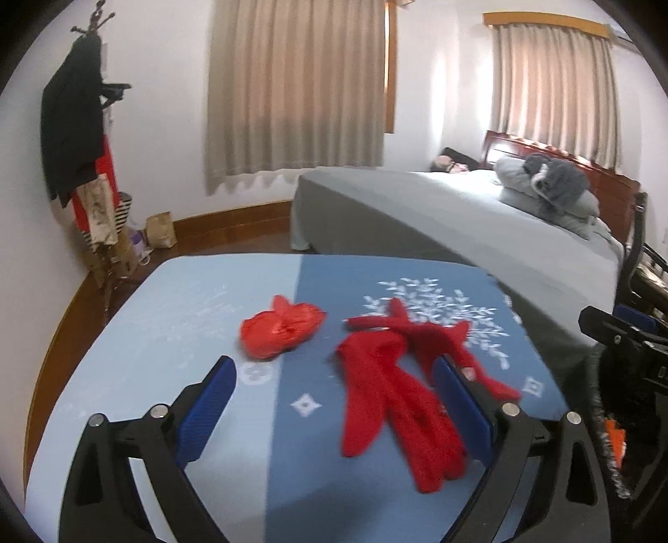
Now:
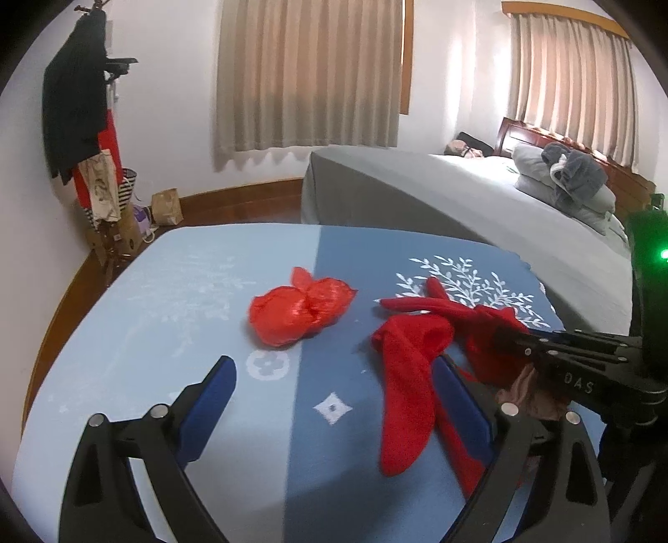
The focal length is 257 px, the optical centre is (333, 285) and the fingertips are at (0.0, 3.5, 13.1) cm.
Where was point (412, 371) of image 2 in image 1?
[368, 376]
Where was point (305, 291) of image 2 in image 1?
[283, 315]
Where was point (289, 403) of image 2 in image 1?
[271, 402]
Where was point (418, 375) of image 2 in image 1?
[373, 379]
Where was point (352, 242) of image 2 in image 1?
[328, 269]
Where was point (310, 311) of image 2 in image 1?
[288, 330]
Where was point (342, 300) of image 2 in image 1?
[314, 320]
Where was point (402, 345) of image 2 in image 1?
[360, 355]
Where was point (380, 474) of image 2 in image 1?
[342, 456]
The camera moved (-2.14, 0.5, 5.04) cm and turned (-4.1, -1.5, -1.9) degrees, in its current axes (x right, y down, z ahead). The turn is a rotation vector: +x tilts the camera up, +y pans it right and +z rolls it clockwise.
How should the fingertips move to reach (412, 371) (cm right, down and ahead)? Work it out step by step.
Match in image 1: (368, 376)
Lens distortion: too large to triangulate
Depth ≈ 16.0 cm
Right of the camera ≈ 5.3 cm
Down from the camera ≈ 5.8 cm
From the fingertips = (right, down, depth) - fingertips = (5.3, 5.8, 16.0) - (0.0, 3.5, 13.1) = (5.3, 2.3, 2.9) cm
Would closing now pinch that exact spot? no
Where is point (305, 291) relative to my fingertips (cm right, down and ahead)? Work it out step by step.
Match in image 1: (283, 315)
Lens distortion: too large to triangulate
Depth ≈ 18.8 cm
Right of the camera = (x - centre x) · depth / focal length = (305 - 333) · 18.8 / 257 = -2.0 cm
Down from the camera = (y - centre y) · depth / focal length = (291 - 285) · 18.8 / 257 = 0.4 cm
From the fingertips = (right, down, depth) - fingertips = (-2.0, 0.4, 18.8) - (0.0, 3.5, 13.1) = (-2.0, -3.1, 5.7) cm
Would closing now pinch that exact spot? no
